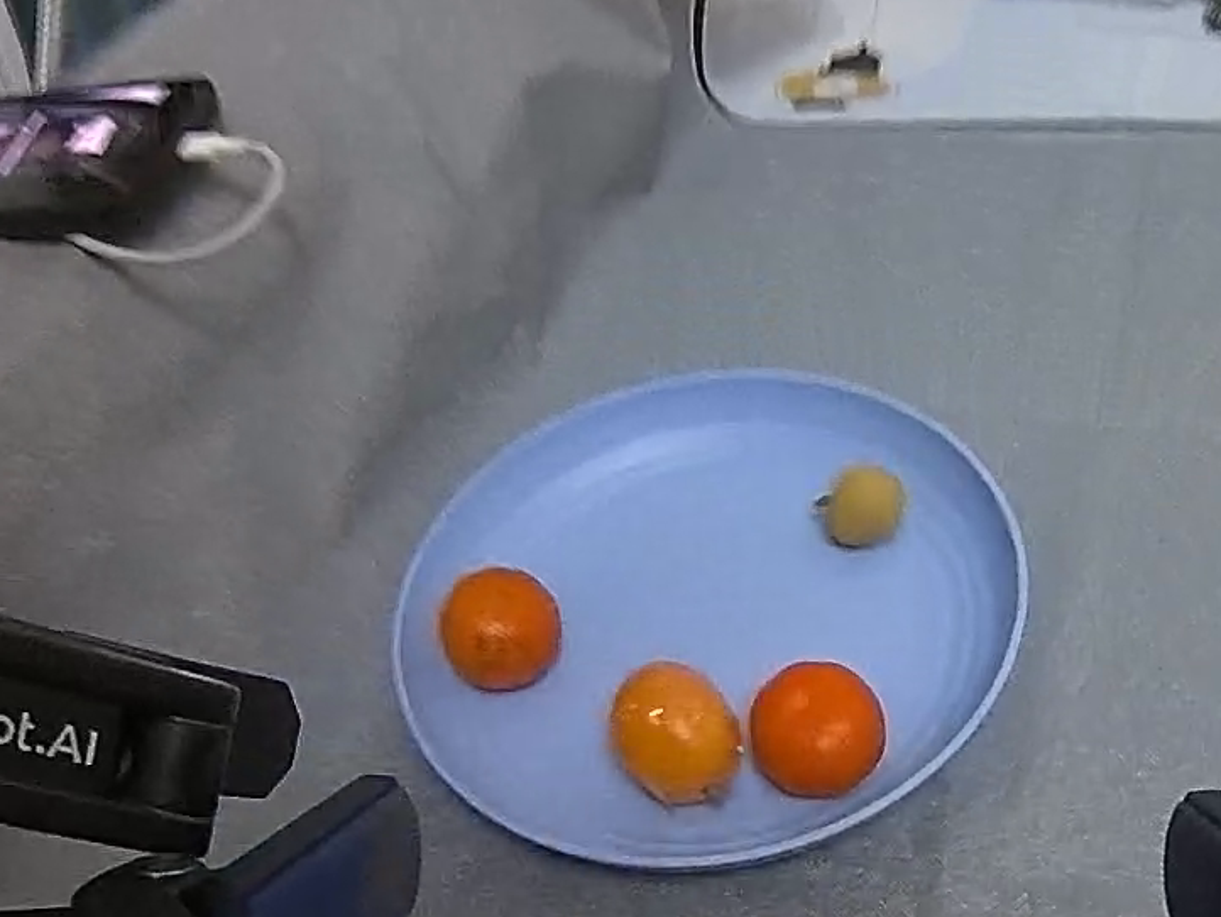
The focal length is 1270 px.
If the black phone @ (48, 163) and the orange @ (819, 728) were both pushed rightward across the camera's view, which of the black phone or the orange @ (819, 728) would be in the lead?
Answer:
the orange
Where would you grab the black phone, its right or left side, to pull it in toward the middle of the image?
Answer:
right
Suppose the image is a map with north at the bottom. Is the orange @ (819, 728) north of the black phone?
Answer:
yes
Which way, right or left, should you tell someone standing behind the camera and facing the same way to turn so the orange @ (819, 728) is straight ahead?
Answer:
right
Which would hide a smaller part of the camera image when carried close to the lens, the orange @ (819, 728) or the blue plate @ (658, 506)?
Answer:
the orange
